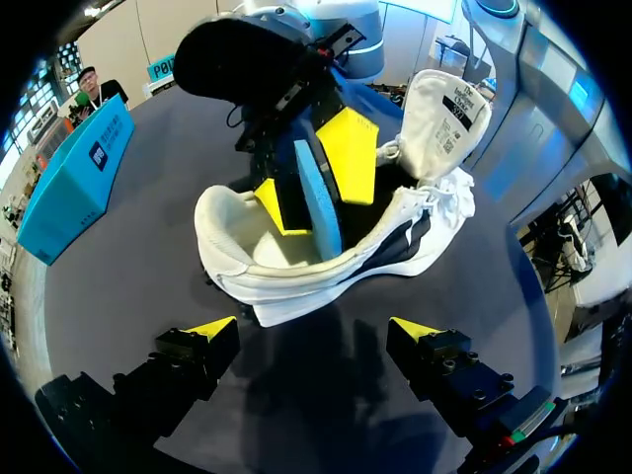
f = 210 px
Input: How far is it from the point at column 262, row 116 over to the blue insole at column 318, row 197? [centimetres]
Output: around 8cm
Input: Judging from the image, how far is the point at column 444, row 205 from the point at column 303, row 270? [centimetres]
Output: around 14cm
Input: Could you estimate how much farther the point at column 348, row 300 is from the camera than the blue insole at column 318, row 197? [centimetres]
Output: around 9cm
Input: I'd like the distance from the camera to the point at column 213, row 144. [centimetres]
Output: around 29cm
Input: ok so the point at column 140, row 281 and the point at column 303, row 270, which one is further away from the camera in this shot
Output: the point at column 140, row 281
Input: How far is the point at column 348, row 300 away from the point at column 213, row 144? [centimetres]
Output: around 31cm
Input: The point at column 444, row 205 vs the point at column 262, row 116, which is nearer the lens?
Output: the point at column 262, row 116
